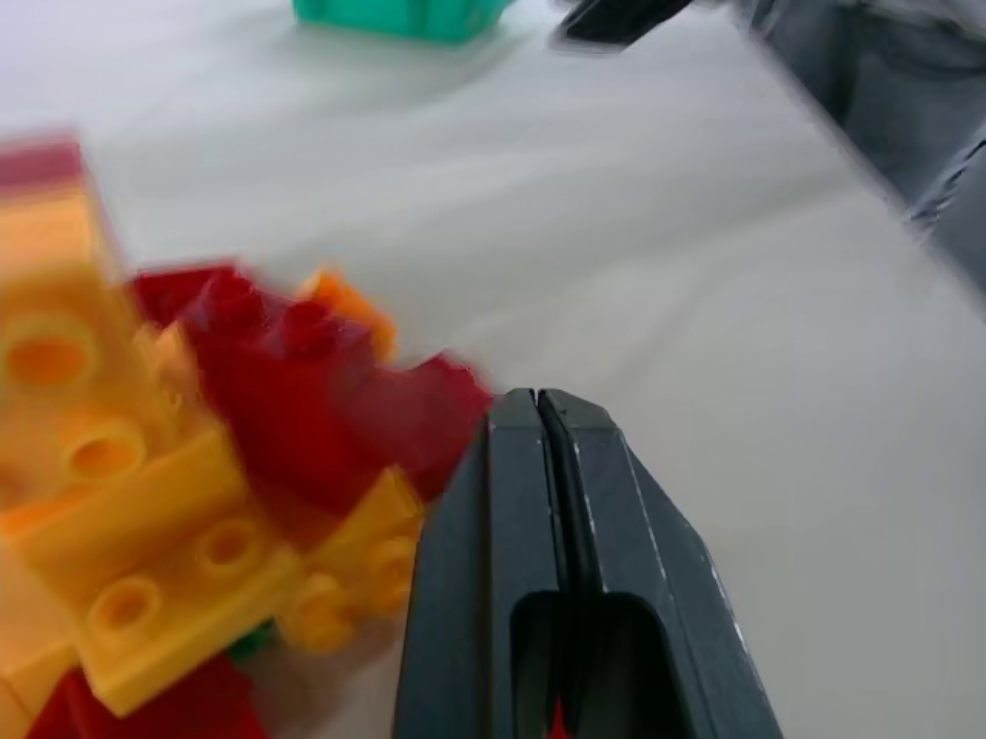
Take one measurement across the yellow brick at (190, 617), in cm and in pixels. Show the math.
Physical span ≈ 1.8 cm
Edges: (153, 562), (214, 653)
Span in pixels = √((214 − 153)² + (653 − 562)²) = 110 px
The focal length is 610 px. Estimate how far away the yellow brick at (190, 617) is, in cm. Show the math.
Distance from the camera = focal length × physical span / span in pixels = 610 × 1.8 / 110 = 10.0 cm
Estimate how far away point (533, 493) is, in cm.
6.6
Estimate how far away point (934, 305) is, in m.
0.250
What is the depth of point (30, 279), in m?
0.073
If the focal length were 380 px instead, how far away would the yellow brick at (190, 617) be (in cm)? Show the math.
Distance from the camera = focal length × physical span / span in pixels = 380 × 1.8 / 110 = 6.2 cm
